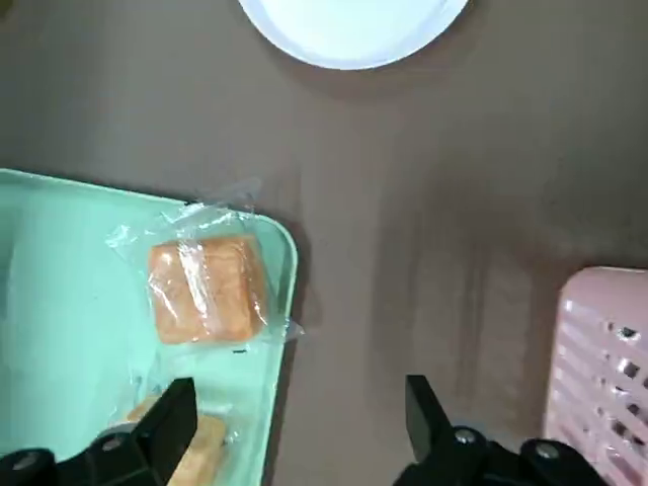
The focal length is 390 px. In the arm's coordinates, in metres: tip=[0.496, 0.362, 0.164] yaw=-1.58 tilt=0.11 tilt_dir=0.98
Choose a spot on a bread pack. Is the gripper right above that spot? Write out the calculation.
Bread pack: at (204, 290)
Where the gripper would land: (334, 301)
Offset right in the picture ≈ -0.087 m
Offset up in the picture ≈ 0.018 m
Picture right, in the arm's axes = (cos(yaw), sin(yaw)) = (cos(-1.58), sin(-1.58)) = (-0.009, -1.000)
Picture up, in the arm's axes = (-sin(yaw), cos(yaw)) = (1.000, -0.009)
Move = offset right × picture right + offset up × picture up = -0.087 × (-0.009, -1.000) + 0.018 × (1.000, -0.009) = (0.019, 0.087) m
Target = tip + move = (0.496, 0.362) + (0.019, 0.087) = (0.515, 0.449) m
Length of the move = √(0.019² + 0.087²) = 0.089 m
Lined up (within 0.02 m)? 0.089 ≥ 0.02, so no
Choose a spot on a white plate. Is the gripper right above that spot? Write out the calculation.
White plate: at (349, 24)
Where the gripper would land: (334, 301)
Offset right in the picture ≈ 0.014 m
Offset up in the picture ≈ 0.212 m
Picture right, in the arm's axes = (cos(yaw), sin(yaw)) = (cos(-1.58), sin(-1.58)) = (-0.009, -1.000)
Picture up, in the arm's axes = (-sin(yaw), cos(yaw)) = (1.000, -0.009)
Move = offset right × picture right + offset up × picture up = 0.014 × (-0.009, -1.000) + 0.212 × (1.000, -0.009) = (0.212, -0.016) m
Target = tip + move = (0.496, 0.362) + (0.212, -0.016) = (0.708, 0.346) m
Length of the move = √(0.212² + (-0.016)²) = 0.213 m
Lined up (within 0.02 m)? 0.213 ≥ 0.02, so no
